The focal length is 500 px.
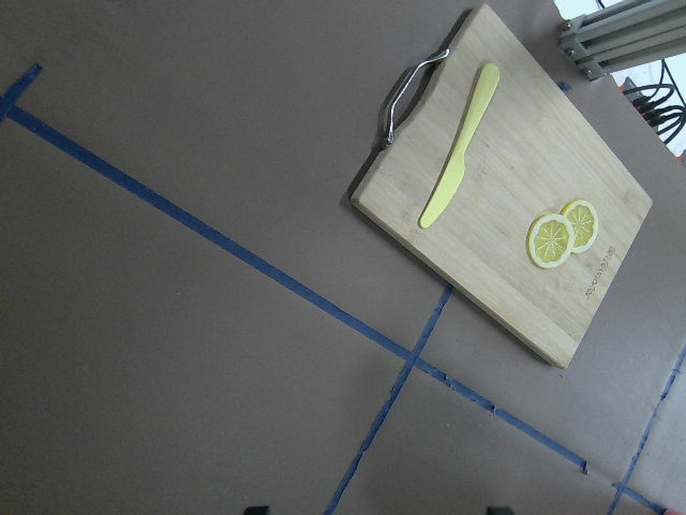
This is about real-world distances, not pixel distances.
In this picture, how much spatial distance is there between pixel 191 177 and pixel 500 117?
1.011ft

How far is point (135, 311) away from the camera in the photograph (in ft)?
1.276

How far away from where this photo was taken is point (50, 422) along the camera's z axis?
1.217ft

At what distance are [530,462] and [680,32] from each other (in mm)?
471

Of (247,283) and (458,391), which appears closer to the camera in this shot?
(247,283)

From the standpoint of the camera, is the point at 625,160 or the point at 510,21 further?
the point at 625,160

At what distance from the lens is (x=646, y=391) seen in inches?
25.87

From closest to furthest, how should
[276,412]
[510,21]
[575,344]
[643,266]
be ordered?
[276,412] < [510,21] < [575,344] < [643,266]

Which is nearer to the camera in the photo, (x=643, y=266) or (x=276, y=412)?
(x=276, y=412)

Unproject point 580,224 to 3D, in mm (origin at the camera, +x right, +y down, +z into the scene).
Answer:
(265, -40, 558)

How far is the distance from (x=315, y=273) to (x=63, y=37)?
0.857 feet

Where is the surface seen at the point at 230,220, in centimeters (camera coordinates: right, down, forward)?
(-9.3, -3.3, 41.3)

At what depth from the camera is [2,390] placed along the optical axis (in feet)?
1.168

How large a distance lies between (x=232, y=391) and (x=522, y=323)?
1.027 feet

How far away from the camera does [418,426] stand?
51.0 cm

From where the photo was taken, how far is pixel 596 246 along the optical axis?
57.6 cm

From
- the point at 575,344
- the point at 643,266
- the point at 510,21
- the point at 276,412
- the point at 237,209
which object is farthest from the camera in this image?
the point at 643,266

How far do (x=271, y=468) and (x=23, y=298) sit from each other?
24.7 centimetres

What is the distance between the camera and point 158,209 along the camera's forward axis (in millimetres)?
389

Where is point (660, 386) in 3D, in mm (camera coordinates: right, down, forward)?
(428, 170, 669)

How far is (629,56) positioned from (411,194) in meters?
0.278

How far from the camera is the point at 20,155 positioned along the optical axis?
348 mm

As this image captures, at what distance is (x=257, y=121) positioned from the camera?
415 millimetres
